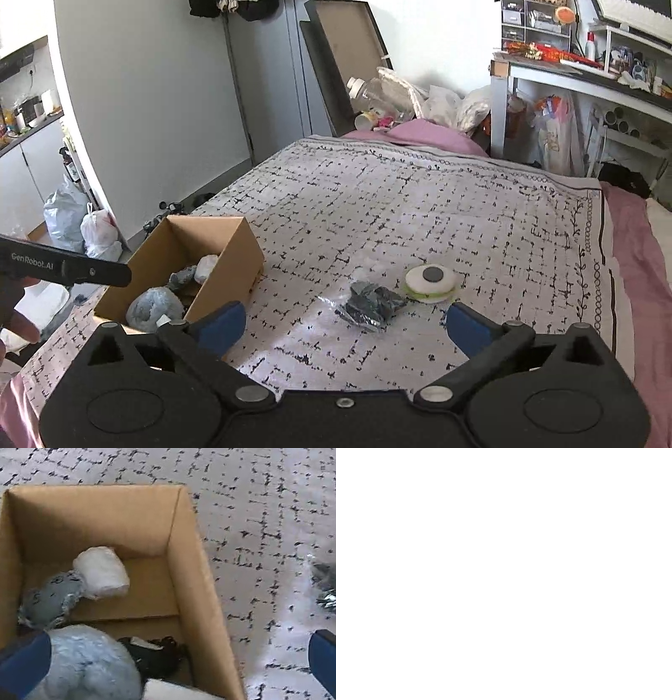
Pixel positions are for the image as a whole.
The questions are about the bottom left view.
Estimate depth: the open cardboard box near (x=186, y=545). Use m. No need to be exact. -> roughly 0.32 m
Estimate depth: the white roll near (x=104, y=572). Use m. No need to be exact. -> roughly 0.33 m
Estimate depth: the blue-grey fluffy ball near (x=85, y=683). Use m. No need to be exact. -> roughly 0.24 m
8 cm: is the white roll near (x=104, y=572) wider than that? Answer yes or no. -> no
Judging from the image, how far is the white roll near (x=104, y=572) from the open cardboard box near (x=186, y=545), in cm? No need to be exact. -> roughly 7 cm
